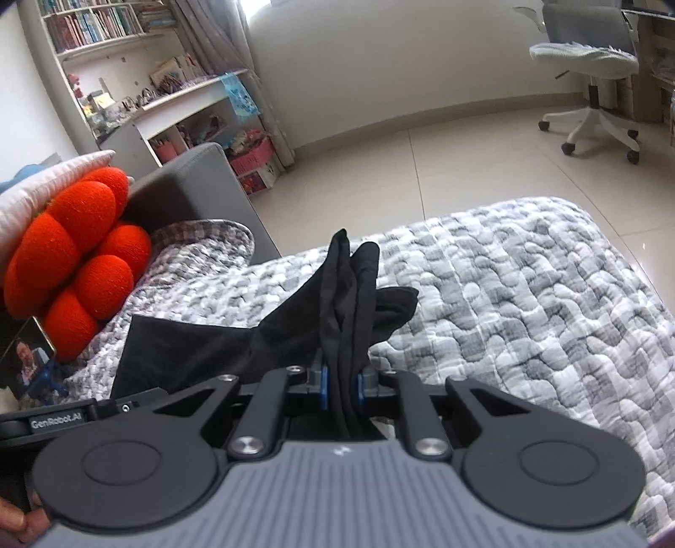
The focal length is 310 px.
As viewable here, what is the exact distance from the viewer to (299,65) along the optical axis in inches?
65.68

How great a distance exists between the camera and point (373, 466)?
0.168 ft

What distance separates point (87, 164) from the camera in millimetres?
503

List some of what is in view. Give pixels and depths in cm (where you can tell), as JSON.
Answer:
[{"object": "black garment", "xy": [190, 350]}, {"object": "office chair", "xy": [591, 63]}, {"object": "phone", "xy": [25, 363]}, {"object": "tiled floor", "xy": [422, 169], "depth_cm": 138.6}, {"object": "grey quilted cover", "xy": [527, 304], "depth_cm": 20.1}, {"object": "orange knotted cushion", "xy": [76, 261], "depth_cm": 43.1}]

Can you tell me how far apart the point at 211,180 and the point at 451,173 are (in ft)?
3.40

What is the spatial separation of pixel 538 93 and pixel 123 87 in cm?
258.8

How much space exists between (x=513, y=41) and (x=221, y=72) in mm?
1883

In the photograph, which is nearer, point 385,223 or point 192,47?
point 385,223

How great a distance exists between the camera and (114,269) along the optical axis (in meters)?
0.46

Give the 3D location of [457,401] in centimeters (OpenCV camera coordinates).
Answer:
(3.2, 3.2, 7.5)

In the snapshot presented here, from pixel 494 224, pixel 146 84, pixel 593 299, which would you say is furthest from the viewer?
pixel 146 84

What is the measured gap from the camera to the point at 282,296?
1.046ft

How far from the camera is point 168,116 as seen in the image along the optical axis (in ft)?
3.50

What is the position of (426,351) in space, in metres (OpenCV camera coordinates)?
(0.061, 0.050, 0.208)

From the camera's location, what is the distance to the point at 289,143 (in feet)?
6.72

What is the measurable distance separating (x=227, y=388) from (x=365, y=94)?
2.09 metres

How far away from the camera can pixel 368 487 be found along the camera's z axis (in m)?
0.04

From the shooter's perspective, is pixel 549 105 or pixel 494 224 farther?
pixel 549 105
